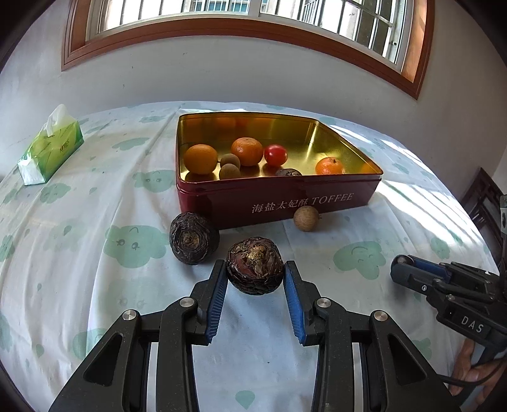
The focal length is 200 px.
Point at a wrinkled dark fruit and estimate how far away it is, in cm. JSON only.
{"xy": [254, 260], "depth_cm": 10.8}
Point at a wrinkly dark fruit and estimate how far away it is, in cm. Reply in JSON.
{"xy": [289, 170], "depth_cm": 21.3}
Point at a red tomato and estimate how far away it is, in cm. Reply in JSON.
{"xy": [275, 153], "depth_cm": 23.8}
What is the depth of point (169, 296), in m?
0.12
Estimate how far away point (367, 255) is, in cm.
17.1
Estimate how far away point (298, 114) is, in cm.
47.4
